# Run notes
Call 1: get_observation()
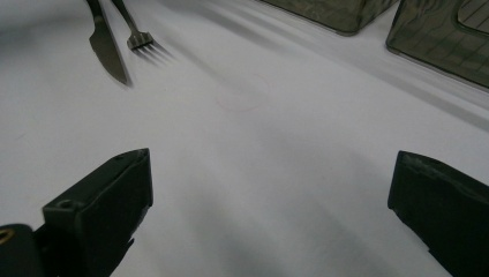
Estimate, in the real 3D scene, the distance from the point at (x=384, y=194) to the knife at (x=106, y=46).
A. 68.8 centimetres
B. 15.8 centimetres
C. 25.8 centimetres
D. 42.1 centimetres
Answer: C.
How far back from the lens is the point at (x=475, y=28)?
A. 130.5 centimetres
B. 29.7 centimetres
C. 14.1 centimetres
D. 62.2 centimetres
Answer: C.
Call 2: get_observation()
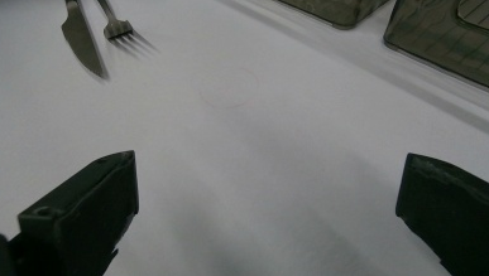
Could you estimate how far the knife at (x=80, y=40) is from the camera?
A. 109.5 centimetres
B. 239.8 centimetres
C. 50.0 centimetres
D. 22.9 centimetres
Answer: D.
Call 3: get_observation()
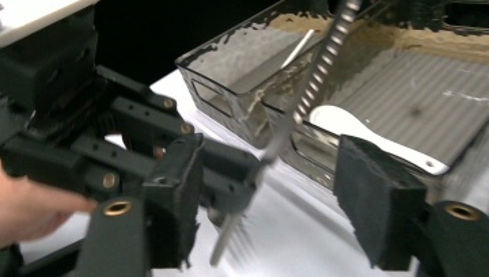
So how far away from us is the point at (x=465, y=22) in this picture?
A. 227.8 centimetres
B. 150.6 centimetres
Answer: B.
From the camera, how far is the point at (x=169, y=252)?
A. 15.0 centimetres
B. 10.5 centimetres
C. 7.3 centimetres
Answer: C.
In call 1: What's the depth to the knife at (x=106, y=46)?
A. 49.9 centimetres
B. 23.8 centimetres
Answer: B.
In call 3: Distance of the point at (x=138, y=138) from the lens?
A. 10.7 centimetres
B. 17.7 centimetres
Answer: B.
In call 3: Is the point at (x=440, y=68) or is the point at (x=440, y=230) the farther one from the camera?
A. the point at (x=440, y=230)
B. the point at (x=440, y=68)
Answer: B.
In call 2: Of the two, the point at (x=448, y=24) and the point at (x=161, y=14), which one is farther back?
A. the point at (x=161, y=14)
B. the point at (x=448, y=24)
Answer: A.
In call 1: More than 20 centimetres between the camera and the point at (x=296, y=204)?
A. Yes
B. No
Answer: B.
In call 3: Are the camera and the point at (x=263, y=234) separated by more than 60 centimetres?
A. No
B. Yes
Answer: A.
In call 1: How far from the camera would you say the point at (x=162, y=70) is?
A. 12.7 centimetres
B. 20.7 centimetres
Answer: B.
